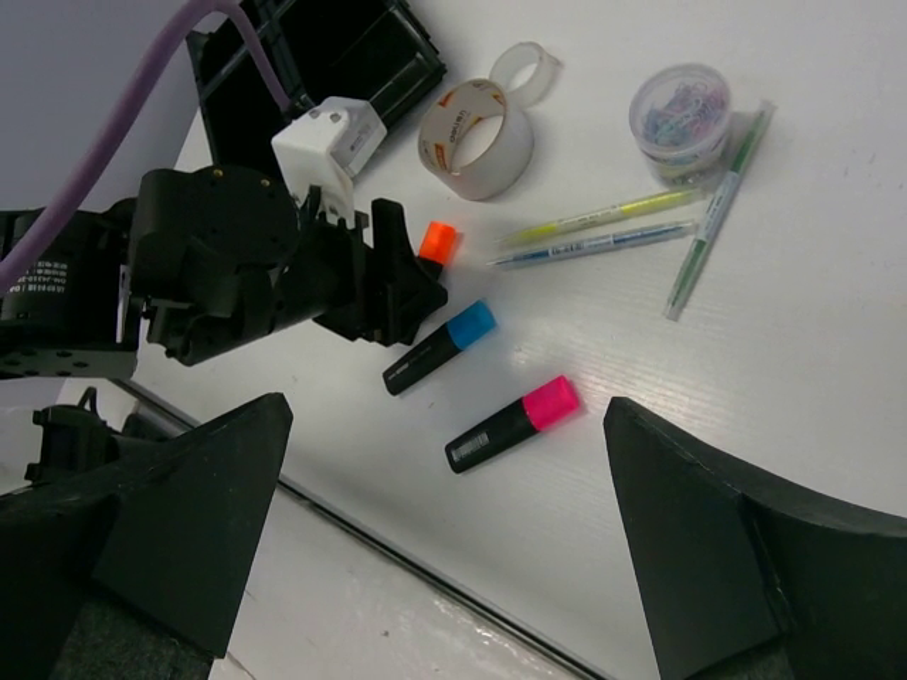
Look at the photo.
What's the left-right separation from the fingertips to the pink-capped highlighter? Round it.
=> Roughly 5 centimeters right.
You're trying to reach the tape roll near (476, 99). Move left or right?
=> That's right.
I'm aiming for the green pen near (688, 275): left or right from here?
=> I'm going with right.
From the fingertips, how far forward (along the gripper axis) is the green pen near (688, 275)? Round it.
=> Approximately 18 centimeters.
